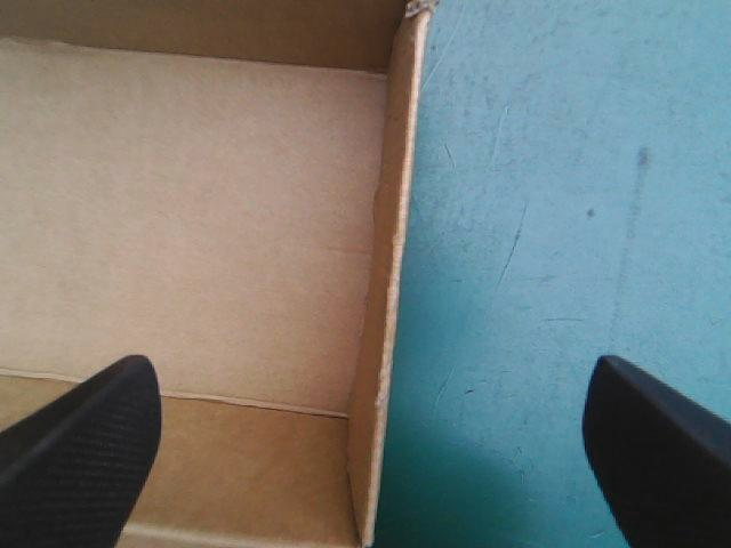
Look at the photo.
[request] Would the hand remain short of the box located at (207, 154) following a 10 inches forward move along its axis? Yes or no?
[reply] No.
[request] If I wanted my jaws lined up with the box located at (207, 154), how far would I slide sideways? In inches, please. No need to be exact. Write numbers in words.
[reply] Left: three inches.
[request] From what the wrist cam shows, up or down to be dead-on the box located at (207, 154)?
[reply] Up.
